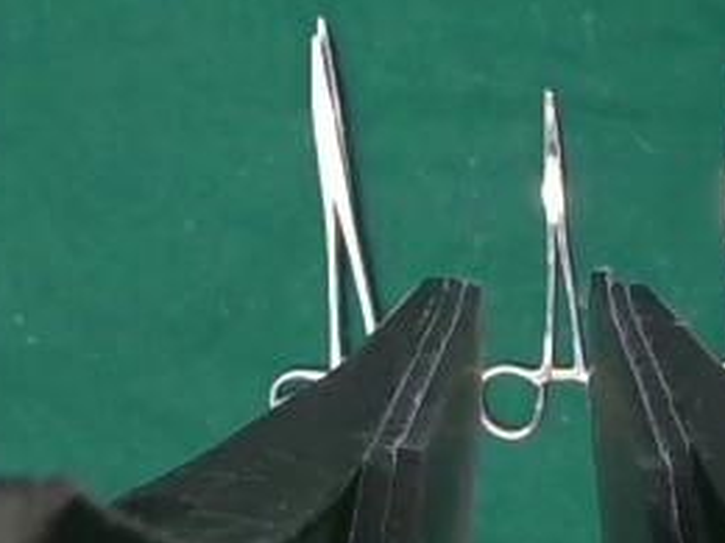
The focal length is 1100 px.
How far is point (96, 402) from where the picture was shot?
17.39 inches

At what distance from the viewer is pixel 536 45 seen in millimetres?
331

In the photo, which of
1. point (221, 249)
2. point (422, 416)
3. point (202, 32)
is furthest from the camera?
point (221, 249)

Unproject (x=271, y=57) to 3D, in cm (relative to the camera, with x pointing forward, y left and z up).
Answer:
(36.1, 2.9, 7.0)

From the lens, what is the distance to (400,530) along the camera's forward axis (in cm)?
8.8

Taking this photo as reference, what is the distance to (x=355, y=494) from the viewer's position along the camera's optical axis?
0.261 feet

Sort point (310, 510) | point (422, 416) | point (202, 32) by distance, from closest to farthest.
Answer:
point (310, 510) < point (422, 416) < point (202, 32)

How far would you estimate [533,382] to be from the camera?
0.381 metres

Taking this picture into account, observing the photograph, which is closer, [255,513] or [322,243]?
[255,513]

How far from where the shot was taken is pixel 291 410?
9.9cm

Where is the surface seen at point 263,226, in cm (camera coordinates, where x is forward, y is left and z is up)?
(38.8, 3.3, 1.6)

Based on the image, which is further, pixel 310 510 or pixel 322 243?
pixel 322 243

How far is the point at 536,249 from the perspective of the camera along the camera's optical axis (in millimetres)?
360

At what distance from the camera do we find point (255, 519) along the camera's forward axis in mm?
73

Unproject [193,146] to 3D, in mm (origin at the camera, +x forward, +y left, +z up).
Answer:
(384, 56, 43)

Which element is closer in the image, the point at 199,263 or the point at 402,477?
the point at 402,477

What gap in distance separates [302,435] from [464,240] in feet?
0.915

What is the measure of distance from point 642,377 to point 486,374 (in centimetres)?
28.2

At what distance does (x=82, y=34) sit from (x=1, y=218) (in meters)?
0.081

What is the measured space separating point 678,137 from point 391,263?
0.352ft

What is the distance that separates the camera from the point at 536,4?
0.326 metres

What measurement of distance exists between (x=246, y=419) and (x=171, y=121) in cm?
11.5

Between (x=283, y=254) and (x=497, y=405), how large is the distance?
0.091 meters
